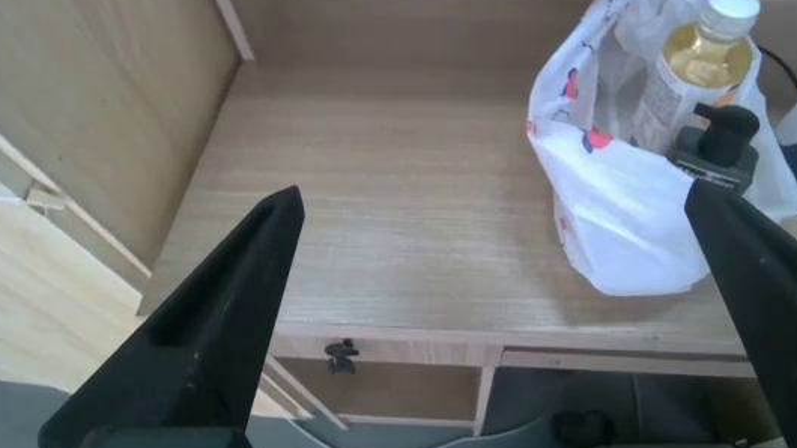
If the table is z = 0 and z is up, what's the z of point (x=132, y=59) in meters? 0.107
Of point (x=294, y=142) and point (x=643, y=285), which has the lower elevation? point (x=294, y=142)
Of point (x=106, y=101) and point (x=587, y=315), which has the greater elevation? point (x=106, y=101)
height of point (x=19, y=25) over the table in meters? 0.188
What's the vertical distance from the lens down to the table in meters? 0.397
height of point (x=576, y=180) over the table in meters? 0.097
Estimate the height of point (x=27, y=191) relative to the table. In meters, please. 0.108
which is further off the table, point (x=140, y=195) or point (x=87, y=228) point (x=87, y=228)
